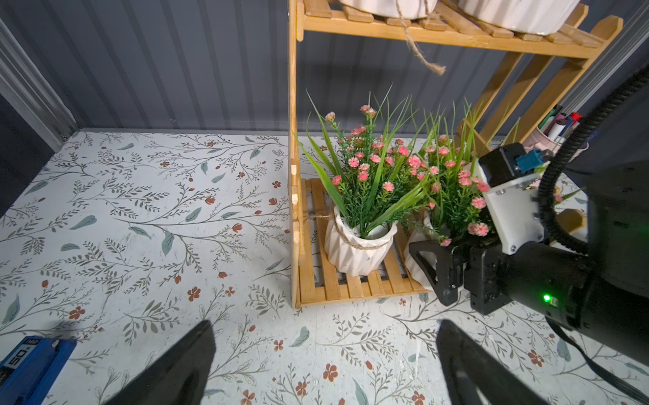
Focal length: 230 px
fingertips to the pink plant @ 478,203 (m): 0.196
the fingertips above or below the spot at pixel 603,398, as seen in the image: above
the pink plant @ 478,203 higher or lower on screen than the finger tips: higher
